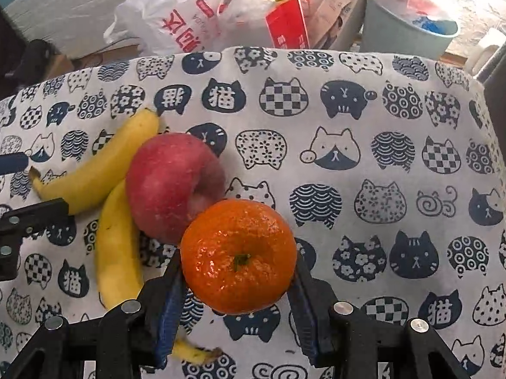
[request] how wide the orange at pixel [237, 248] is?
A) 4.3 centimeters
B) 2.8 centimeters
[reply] A
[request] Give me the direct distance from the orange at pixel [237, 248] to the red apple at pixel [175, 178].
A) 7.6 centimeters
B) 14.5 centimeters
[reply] A
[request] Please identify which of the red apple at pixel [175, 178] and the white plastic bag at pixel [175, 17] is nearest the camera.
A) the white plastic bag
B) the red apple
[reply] B
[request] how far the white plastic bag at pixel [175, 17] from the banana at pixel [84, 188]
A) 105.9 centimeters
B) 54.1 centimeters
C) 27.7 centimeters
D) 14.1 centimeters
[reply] B
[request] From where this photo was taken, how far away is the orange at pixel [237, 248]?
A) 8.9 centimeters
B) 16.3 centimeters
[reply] A
